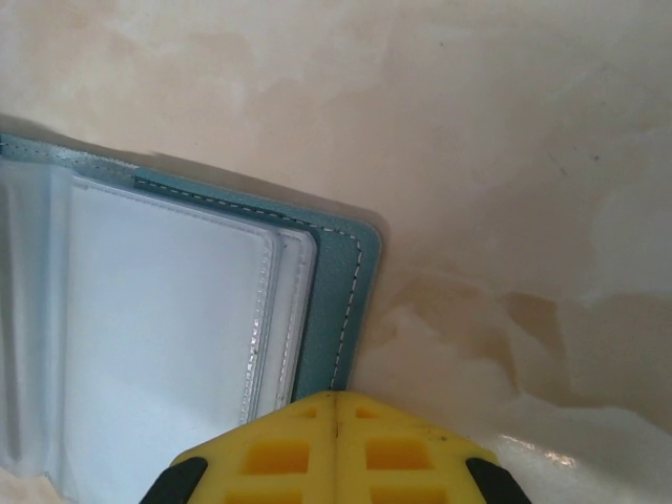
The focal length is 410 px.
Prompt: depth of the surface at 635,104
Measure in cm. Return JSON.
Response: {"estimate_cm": 6.7}

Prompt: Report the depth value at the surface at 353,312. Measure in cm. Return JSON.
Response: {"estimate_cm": 8.9}

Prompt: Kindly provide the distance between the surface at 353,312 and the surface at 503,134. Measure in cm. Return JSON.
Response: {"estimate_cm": 4.6}

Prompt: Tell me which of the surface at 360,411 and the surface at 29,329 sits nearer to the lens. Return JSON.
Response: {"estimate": "surface at 360,411"}

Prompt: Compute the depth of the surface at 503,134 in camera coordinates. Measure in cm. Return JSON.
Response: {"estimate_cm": 7.4}

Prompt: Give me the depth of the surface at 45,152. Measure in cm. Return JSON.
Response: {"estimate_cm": 10.5}

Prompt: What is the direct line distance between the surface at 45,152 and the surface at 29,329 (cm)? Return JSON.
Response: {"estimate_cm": 4.9}

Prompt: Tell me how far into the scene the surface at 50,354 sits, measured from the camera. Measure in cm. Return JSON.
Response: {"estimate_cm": 11.7}

